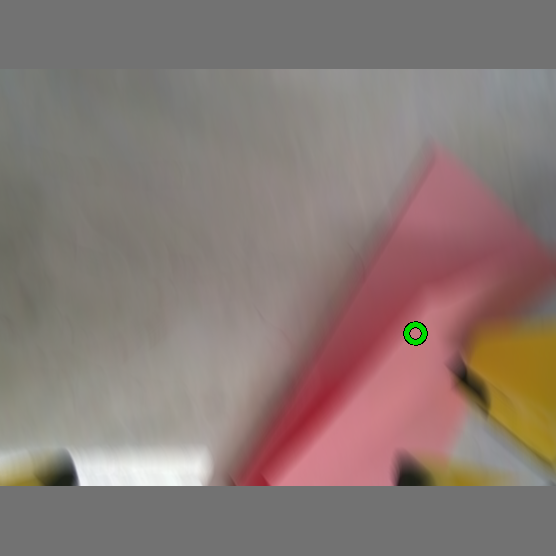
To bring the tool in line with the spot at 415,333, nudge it right.
